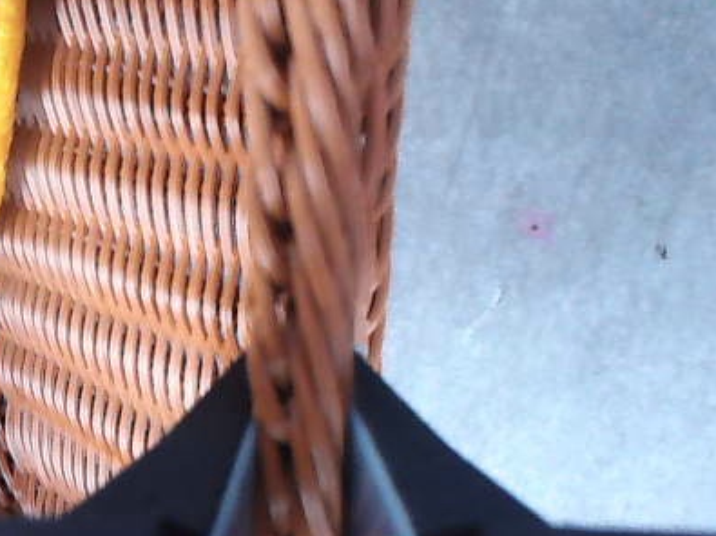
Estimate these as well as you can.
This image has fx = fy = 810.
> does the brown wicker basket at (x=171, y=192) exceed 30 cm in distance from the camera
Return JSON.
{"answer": false}
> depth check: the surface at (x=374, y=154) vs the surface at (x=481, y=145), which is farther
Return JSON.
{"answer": "surface at (x=481, y=145)"}
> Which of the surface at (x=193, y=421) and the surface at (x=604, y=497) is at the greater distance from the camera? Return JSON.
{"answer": "surface at (x=604, y=497)"}
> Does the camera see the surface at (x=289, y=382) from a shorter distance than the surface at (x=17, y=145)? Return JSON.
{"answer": true}
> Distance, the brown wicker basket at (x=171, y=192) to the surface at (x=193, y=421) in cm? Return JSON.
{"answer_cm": 8.6}
